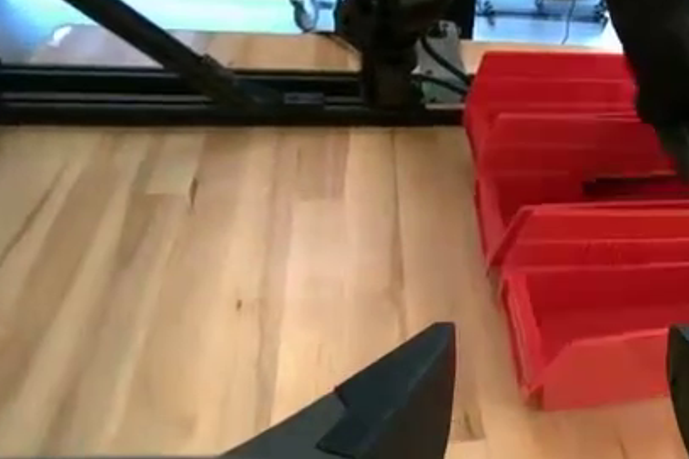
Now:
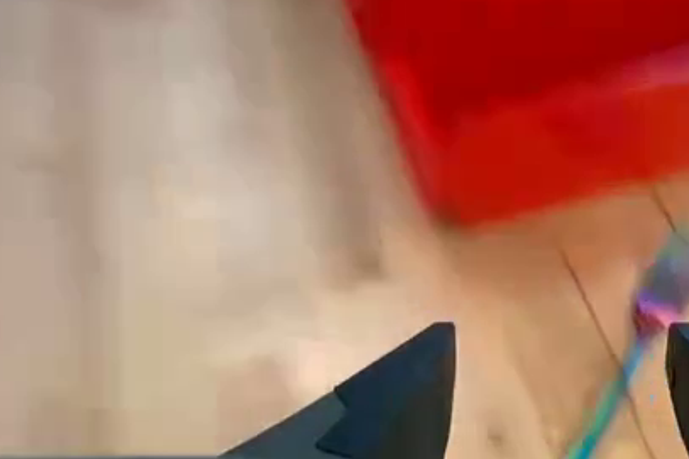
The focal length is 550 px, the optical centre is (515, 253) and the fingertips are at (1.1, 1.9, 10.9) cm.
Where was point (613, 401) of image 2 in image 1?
out of view
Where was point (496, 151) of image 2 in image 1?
[590, 363]
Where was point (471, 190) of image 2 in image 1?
[560, 386]
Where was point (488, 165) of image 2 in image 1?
[581, 370]
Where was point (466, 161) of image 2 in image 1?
[567, 368]
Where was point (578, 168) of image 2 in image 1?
[644, 379]
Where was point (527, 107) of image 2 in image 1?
[616, 335]
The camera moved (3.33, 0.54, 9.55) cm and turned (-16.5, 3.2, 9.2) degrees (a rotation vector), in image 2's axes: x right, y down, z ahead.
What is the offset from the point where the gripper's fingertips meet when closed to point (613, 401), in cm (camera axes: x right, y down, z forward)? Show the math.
Match in image 1: out of view, so can't triangulate
Depth: about 24.9 cm
Right of the camera = (x - centre x) * depth / focal length = (613 - 515) * 24.9 / 550 = 4.4 cm
Down from the camera = (y - centre y) * depth / focal length = (401 - 253) * 24.9 / 550 = 6.7 cm
From the fingertips = (right, down, depth) - fingertips = (4.4, 6.7, 24.9) - (1.1, 1.9, 10.9) = (3.3, 4.8, 14.0) cm
If I closed now, would that point be between the fingertips? no
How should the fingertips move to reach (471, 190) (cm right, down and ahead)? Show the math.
Match in image 1: (560, 386)
Lens distortion: small
Without the rotation = (560, 386) rotated by (16.5, -3.2, -9.2) degrees = (536, 219)
Shift in x = 536 - 471 = 65 px
Pixels from centre = 536 - 515 = 21 px
Depth = (focal length * move right - pixels from centre * move ahead) / shift = (550 * 3.33 - 21 * 9.55) / 65 = (1831.5 - 200.55) / 65 = 1630.95 / 65 = 25.1 cm
Right of the camera = (x - centre x) * depth / focal length = (471 - 515) * 25.1 / 550 = -2.0 cm
Down from the camera = (y - centre y) * depth / focal length = (190 - 253) * 25.1 / 550 = -2.9 cm
From the fingertips = (right, down, depth) - fingertips = (-2.0, -2.9, 25.1) - (1.1, 1.9, 10.9) = (-3.1, -4.8, 14.2) cm
If I closed now, would that point be between the fingertips? no
